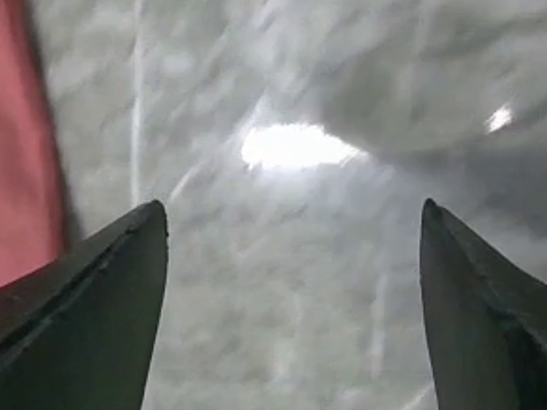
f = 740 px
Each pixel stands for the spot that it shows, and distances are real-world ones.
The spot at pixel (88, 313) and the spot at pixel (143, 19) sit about 10 centimetres from each other.
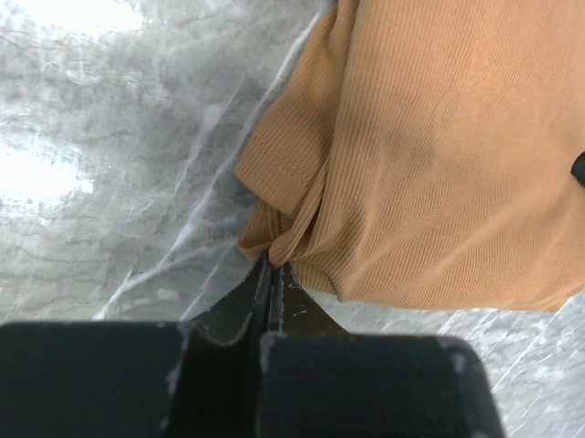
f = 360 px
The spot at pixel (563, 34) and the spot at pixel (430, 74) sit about 8 centimetres from each other.
